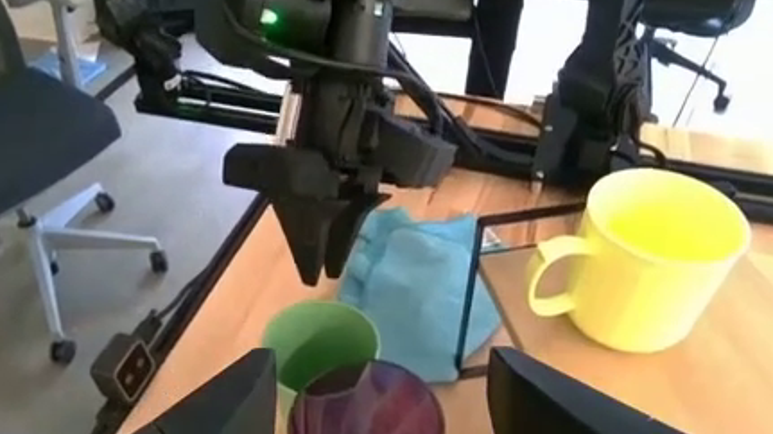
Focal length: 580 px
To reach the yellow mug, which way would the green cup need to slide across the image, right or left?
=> Right
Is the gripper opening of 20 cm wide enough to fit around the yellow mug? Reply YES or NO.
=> YES
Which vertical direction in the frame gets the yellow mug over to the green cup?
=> Down
